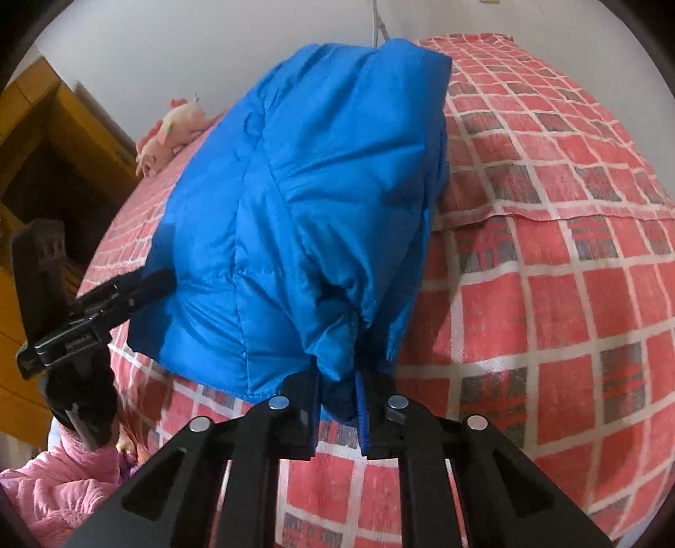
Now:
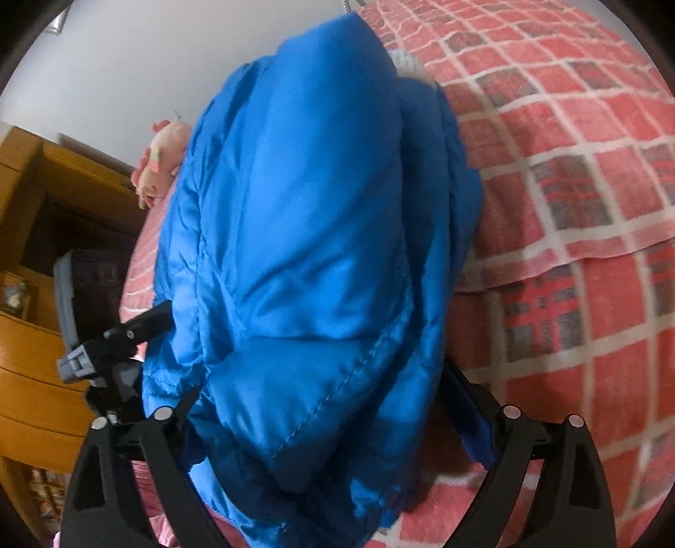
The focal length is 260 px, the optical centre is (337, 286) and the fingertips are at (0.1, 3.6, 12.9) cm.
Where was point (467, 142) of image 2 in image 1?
[445, 151]
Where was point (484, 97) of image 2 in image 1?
[462, 127]
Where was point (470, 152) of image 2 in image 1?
[447, 156]
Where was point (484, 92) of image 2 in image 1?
[464, 124]
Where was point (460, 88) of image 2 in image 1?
[448, 119]
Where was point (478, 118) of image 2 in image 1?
[456, 138]
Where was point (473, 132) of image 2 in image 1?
[450, 146]
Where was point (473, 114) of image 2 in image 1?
[453, 136]
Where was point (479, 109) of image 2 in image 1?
[458, 134]
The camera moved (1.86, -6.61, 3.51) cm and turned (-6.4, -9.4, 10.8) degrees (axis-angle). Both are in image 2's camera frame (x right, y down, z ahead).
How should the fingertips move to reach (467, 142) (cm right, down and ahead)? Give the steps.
Match in image 1: (445, 151)
Lens distortion: too large to triangulate
Estimated depth ≈ 11.7 cm
Right of the camera ≈ 7.4 cm
Down from the camera ≈ -8.1 cm
From the fingertips = (right, down, depth) - fingertips = (7.4, -8.1, 11.7) - (0.1, 3.6, 12.9) = (7.3, -11.7, -1.2) cm
Would the fingertips close on that exact spot? no
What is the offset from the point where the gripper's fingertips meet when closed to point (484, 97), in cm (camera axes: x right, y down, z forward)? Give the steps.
Match in image 1: (462, 127)
Lens distortion: too large to triangulate
Estimated depth ≈ 11.4 cm
Right of the camera ≈ 9.5 cm
Down from the camera ≈ -12.3 cm
From the fingertips = (right, down, depth) - fingertips = (9.5, -12.3, 11.4) - (0.1, 3.6, 12.9) = (9.4, -15.9, -1.5) cm
Would the fingertips close on that exact spot? no
